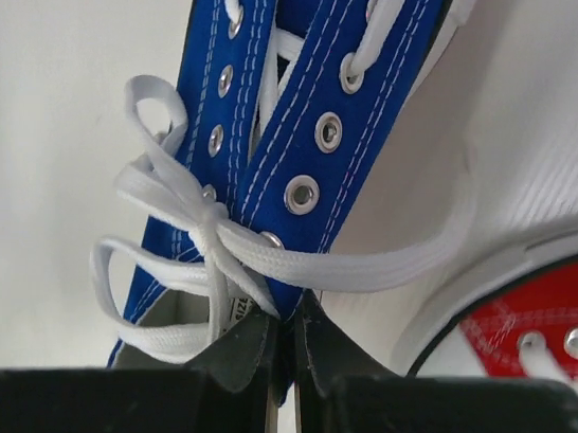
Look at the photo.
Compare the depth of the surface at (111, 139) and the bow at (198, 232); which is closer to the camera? bow at (198, 232)
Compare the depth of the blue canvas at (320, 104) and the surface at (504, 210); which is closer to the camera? blue canvas at (320, 104)
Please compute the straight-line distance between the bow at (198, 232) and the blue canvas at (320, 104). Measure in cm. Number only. 4.7
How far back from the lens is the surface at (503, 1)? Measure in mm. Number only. 167
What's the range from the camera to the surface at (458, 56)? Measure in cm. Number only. 17.7
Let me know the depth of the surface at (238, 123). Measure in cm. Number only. 12.4
